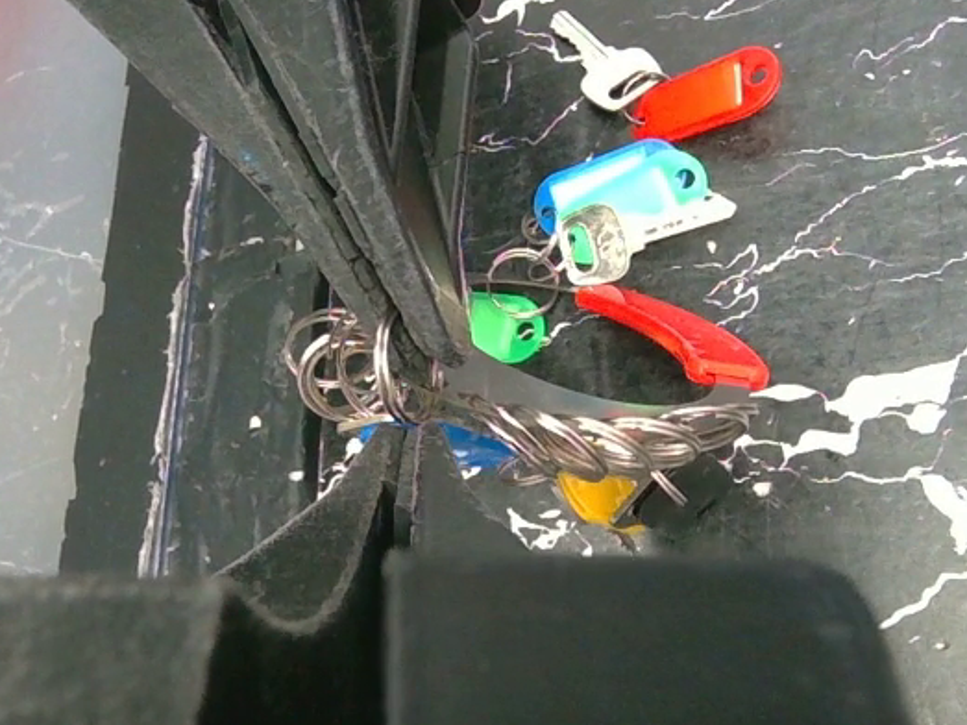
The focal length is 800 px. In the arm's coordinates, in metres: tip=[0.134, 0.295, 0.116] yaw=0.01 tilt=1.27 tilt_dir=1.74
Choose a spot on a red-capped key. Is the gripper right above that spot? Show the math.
Red-capped key: pixel (725, 89)
Going straight down, the gripper lands at: (576, 514)
Gap right in the picture ≈ 0.060 m
Gap up in the picture ≈ 0.117 m
Picture right, in the arm's axes = (cos(yaw), sin(yaw)) = (cos(0.01), sin(0.01)) = (1.000, 0.010)
Picture up, in the arm's axes = (-sin(yaw), cos(yaw)) = (-0.010, 1.000)
Move = gap right × picture right + gap up × picture up = 0.060 × (1.000, 0.010) + 0.117 × (-0.010, 1.000) = (0.059, 0.118) m
New position = tip + move = (0.134, 0.295) + (0.059, 0.118) = (0.193, 0.413) m
Length of the move = √(0.059² + 0.118²) = 0.132 m
Lined up (within 0.02 m)? 0.132 ≥ 0.02, so no
